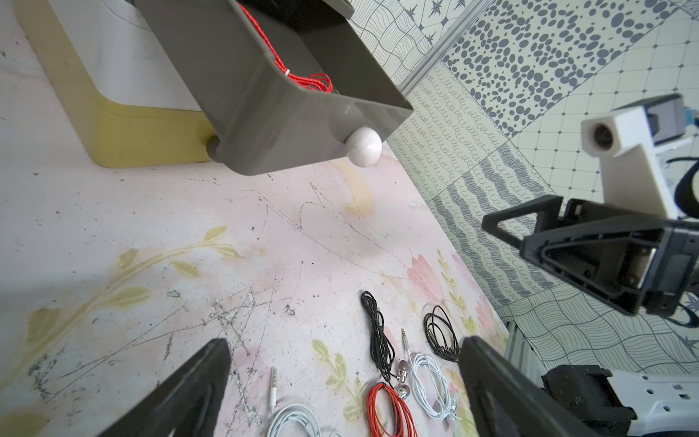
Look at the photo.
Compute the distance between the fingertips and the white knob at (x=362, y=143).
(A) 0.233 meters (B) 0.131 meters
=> (B)
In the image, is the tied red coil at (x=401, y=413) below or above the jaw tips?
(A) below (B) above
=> (A)
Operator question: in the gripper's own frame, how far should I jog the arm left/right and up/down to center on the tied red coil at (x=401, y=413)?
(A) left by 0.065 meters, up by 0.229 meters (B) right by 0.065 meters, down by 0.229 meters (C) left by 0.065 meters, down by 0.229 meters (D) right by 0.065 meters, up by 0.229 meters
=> (B)
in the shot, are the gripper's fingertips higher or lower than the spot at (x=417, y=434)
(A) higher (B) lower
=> (A)
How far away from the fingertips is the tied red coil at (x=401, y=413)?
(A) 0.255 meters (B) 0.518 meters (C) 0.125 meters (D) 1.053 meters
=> (A)
